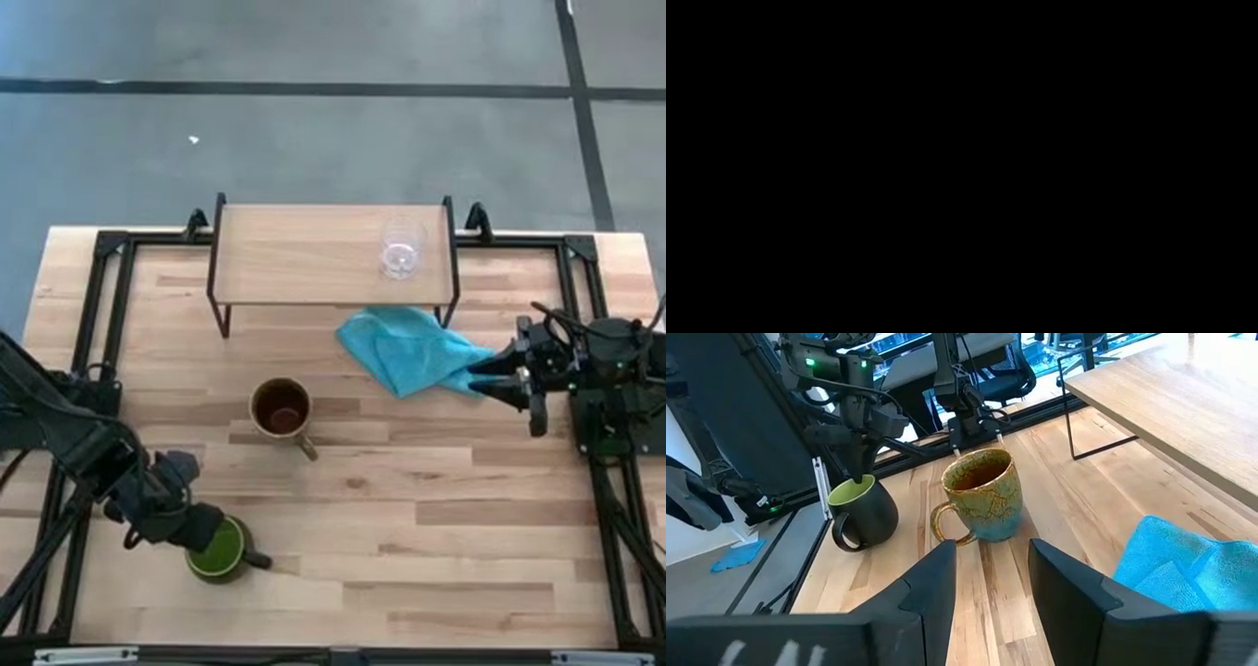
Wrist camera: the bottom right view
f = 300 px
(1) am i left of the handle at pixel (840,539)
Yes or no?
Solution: No
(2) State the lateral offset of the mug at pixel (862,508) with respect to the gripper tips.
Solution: 179 mm to the left
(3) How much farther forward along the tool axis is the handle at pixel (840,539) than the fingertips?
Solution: Roughly 321 mm
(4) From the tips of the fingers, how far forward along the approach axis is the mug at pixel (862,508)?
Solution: Roughly 341 mm
